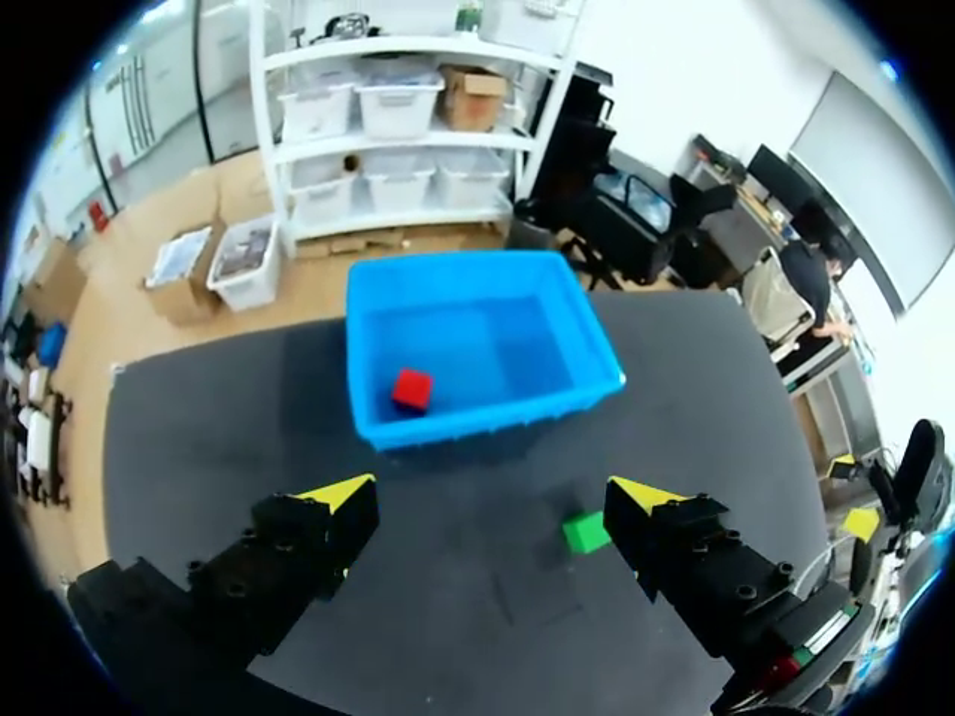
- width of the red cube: 0.031 m
